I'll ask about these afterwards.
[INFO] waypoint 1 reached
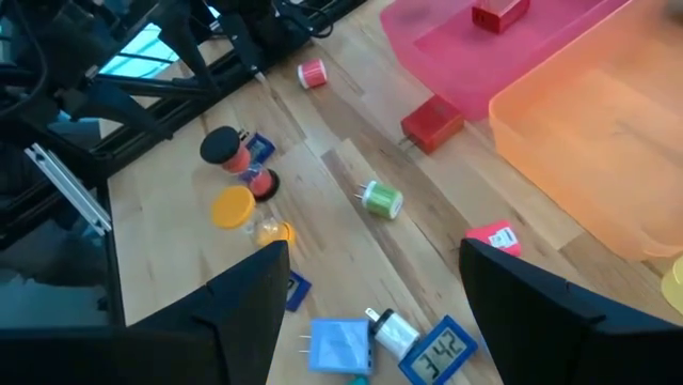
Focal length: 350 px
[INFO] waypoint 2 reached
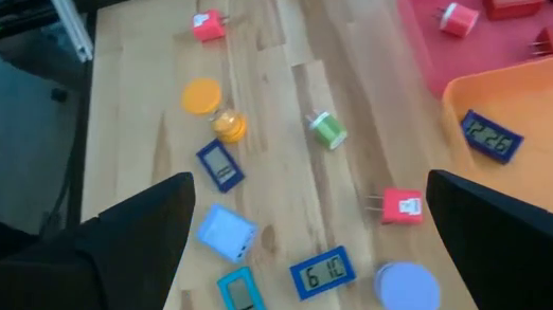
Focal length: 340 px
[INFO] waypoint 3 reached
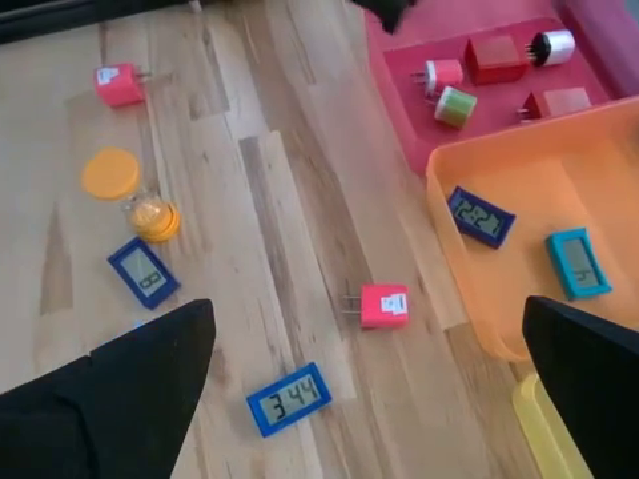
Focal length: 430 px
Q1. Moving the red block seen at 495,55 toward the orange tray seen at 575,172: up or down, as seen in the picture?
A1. down

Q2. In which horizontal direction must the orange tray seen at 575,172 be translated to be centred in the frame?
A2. left

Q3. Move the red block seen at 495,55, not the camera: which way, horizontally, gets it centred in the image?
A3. left

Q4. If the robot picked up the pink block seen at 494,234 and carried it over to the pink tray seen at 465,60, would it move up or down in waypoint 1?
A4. up

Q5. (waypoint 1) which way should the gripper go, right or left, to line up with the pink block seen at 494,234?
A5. right

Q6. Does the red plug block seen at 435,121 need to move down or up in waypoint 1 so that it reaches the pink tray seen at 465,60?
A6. up

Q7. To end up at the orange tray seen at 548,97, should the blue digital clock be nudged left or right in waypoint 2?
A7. right

